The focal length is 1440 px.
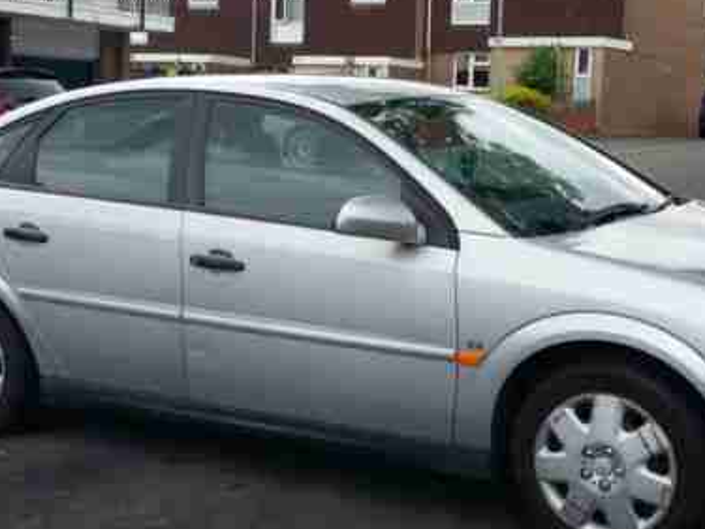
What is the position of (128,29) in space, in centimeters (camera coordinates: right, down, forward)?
(-480, -505, 3133)

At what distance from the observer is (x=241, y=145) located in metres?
5.55

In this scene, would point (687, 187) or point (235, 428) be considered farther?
point (687, 187)

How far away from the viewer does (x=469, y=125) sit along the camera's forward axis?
5.74 m

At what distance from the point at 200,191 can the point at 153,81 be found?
679mm

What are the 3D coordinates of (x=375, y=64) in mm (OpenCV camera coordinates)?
(773, -6764, 49153)

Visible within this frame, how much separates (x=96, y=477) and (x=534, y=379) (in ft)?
6.13

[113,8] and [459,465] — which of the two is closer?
[459,465]

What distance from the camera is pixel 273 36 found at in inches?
2150

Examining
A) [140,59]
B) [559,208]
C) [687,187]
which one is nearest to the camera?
[559,208]

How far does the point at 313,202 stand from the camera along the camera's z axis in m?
5.28

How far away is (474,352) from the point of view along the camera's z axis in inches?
189

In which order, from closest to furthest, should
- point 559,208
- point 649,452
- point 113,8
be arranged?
point 649,452 → point 559,208 → point 113,8

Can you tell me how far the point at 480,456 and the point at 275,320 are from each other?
2.99 feet

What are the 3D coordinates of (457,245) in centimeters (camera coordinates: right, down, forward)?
(36, -6, 489)

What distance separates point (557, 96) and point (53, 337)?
40.1 meters

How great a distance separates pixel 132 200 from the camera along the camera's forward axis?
18.8 feet

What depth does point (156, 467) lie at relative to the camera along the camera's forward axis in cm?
577

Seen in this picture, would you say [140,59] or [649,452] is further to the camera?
[140,59]

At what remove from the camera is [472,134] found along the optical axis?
5650 mm

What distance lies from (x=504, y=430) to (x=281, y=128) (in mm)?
1463

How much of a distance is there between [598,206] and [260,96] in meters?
1.37

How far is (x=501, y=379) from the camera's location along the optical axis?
4.77 metres
